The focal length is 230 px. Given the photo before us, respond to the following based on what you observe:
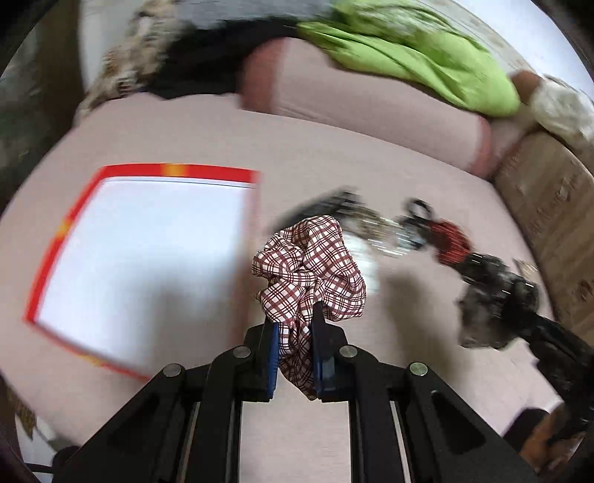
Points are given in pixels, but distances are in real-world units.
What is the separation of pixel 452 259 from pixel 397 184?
0.176 meters

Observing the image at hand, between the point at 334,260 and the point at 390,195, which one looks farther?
the point at 390,195

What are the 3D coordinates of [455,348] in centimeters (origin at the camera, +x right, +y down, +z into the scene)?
(20.0, 12.5, 21.3)

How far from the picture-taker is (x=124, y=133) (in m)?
0.350

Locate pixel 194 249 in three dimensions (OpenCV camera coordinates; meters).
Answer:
(-0.108, 0.002, 0.227)

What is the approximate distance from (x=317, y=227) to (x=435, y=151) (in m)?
0.633

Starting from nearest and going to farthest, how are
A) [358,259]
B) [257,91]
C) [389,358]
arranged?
[389,358] < [358,259] < [257,91]

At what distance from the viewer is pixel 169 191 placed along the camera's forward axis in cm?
27.0

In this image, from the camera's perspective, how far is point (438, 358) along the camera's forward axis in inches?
8.04

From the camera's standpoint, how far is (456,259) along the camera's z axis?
0.913 ft

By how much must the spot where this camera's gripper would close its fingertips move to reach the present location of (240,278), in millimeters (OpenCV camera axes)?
(-56, -4, 94)

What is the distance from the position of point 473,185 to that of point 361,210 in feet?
1.582

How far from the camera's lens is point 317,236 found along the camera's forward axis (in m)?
0.114

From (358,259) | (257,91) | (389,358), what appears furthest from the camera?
(257,91)

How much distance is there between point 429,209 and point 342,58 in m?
0.401

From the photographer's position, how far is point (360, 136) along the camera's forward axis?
489mm

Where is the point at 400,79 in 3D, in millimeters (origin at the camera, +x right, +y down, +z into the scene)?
(275, -441, 429)

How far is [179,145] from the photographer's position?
346mm

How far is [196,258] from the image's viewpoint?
0.731ft

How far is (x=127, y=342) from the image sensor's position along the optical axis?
0.153m

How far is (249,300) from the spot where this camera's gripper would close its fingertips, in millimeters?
95

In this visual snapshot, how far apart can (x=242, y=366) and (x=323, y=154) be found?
394 mm

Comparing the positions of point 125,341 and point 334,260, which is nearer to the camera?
point 334,260

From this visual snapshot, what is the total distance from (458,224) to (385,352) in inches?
12.22

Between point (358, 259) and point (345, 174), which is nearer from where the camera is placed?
point (358, 259)

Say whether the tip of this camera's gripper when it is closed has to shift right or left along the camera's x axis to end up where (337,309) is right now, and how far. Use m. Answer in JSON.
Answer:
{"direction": "right", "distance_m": 0.022}

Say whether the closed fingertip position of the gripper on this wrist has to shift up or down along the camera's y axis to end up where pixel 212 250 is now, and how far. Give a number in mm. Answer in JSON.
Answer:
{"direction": "up", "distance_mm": 32}
